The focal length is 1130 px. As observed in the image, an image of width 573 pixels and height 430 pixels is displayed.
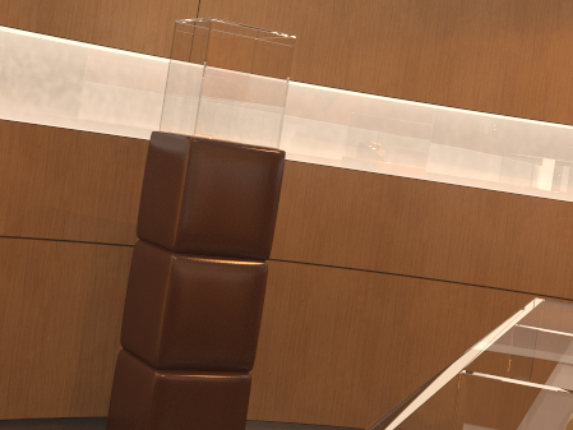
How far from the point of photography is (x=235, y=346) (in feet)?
16.2

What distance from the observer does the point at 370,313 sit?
5973 millimetres

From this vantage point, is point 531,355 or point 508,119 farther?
point 508,119

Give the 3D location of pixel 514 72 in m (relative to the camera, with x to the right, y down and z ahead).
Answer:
(1.21, -0.76, 5.90)

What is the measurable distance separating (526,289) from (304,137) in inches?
56.2

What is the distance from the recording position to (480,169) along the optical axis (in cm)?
594

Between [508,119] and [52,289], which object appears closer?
[52,289]

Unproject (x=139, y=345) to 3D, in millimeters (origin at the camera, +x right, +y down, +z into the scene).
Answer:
(-613, 549, 4940)

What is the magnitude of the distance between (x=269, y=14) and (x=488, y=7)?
1163mm

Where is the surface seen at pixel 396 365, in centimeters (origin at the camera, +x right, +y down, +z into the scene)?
(58, 80, 600)

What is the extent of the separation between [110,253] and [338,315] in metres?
1.23

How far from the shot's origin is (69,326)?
5476mm

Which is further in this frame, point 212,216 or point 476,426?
point 212,216

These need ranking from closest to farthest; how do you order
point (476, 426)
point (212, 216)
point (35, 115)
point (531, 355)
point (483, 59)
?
point (476, 426) < point (531, 355) < point (212, 216) < point (35, 115) < point (483, 59)

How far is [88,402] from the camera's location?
18.3ft

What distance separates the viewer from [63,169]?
5.35 metres

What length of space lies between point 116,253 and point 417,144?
1.64 meters

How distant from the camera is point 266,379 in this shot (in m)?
5.91

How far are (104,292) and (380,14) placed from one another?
1975 millimetres

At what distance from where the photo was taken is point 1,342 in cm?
530

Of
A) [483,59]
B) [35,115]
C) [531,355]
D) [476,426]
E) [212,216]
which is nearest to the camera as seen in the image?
[476,426]

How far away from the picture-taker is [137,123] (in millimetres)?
5516

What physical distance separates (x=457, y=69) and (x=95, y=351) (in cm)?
231
